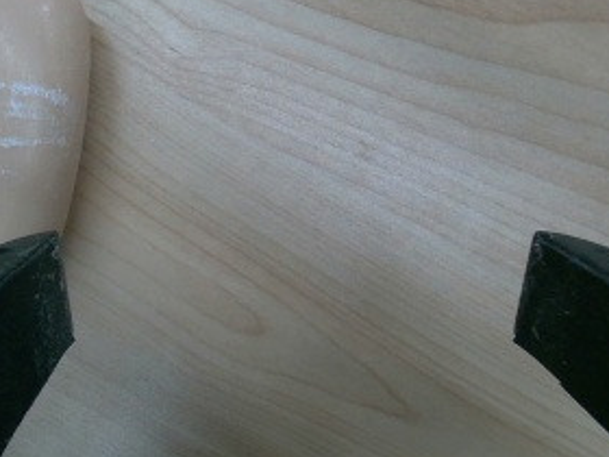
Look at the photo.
Prompt: How far is the point at (x=303, y=75) from where the picture was taken (cm)? No need to be exact. Digits only.
Response: 14

Prompt: Which one is more in the foreground, the point at (x=5, y=35) or the point at (x=327, y=283)?
Response: point at (x=5, y=35)

Prompt: Tell me the distance between the camera and the point at (x=270, y=299). (Unit: cm) No need to be exact. Digits only.
Response: 13

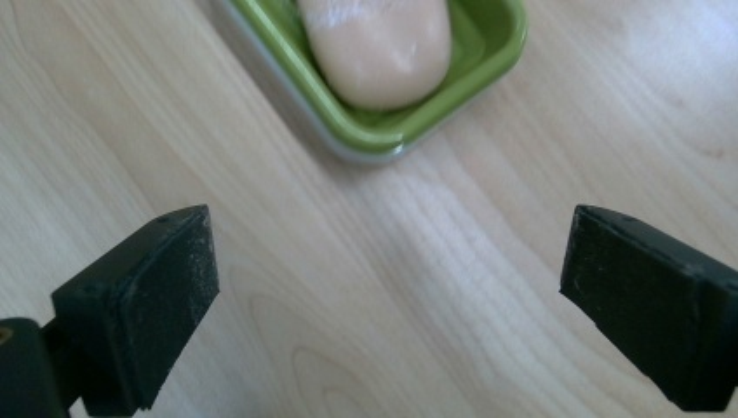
Prompt: How far is the soap at (x=376, y=47) from where the picture was taken (cm)? No need to be exact. Digits only.
Response: 14

Prompt: Which one is more in the foreground, the point at (x=456, y=159) or the point at (x=430, y=87)?
Response: point at (x=430, y=87)

Prompt: Tell me the distance between the camera and the dish at (x=488, y=60). (Unit: cm) No need to be exact. Digits only.
Response: 15

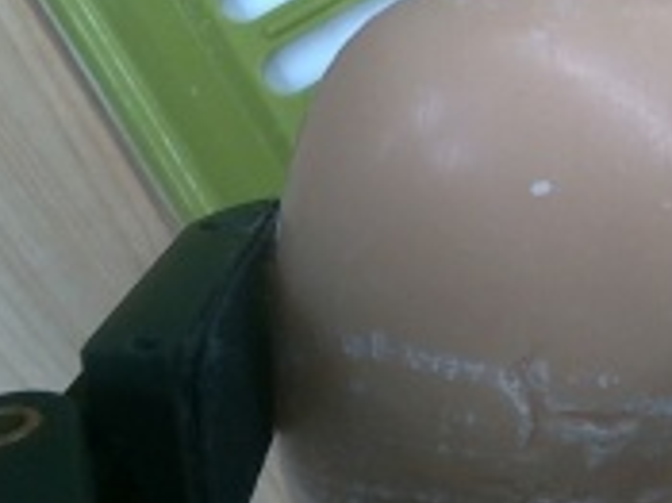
Prompt: How far is the green dish at (x=151, y=5) from where the picture was taken (cm)? No need to be exact. Digits only.
Response: 18

Prompt: Which one is more in the foreground, the point at (x=82, y=94) or the soap at (x=554, y=293)?
Response: soap at (x=554, y=293)

Prompt: Tell me the distance between the camera and the point at (x=320, y=420). (Unit: cm) No need to be exact. Digits only.
Response: 9

